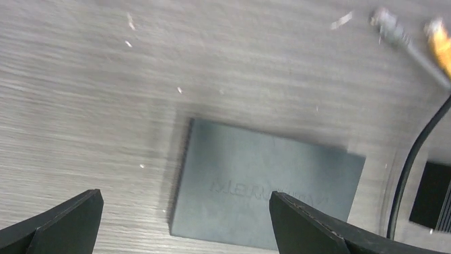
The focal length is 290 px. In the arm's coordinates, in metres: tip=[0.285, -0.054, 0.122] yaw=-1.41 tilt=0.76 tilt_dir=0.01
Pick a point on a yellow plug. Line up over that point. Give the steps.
Yellow plug: pixel (441, 45)
Going straight down, the gripper lands at: (168, 167)
Gap right in the image ≈ 0.252 m
Gap up in the image ≈ 0.111 m
Image right, in the arm's axes = (cos(yaw), sin(yaw)) = (cos(-1.41), sin(-1.41)) = (0.160, -0.987)
Image up, in the arm's axes = (-sin(yaw), cos(yaw)) = (0.987, 0.160)
Move = gap right × image right + gap up × image up = 0.252 × (0.160, -0.987) + 0.111 × (0.987, 0.160) = (0.150, -0.231) m
New position = tip + move = (0.285, -0.054) + (0.150, -0.231) = (0.435, -0.285) m
Distance to move = √(0.150² + (-0.231)²) = 0.275 m
Lined up before moving (within 0.02 m)? 0.275 ≥ 0.02, so no
